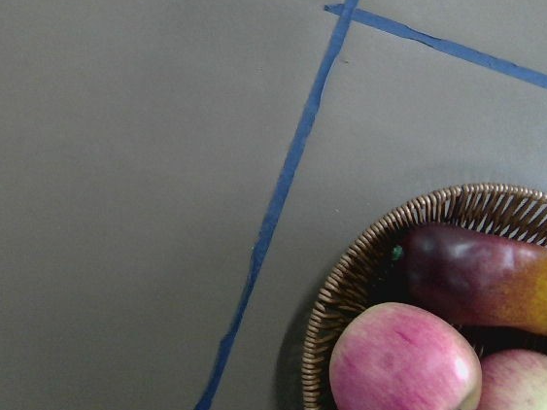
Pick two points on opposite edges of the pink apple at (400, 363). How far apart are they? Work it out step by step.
Physical size ≈ 8.0 cm
Opposite edges: (330, 363), (478, 363)
Apparent size = 478 - 330 = 148 px
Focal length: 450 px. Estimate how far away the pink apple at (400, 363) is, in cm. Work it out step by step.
Distance from the camera = focal length · physical size / apparent size = 450 · 8.0 / 148 = 24.3 cm
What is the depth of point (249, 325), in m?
0.313
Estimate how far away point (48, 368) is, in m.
0.307
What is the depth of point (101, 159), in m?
0.321
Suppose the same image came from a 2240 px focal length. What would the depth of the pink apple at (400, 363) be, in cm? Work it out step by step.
Distance from the camera = focal length · physical size / apparent size = 2240 · 8.0 / 148 = 121.1 cm
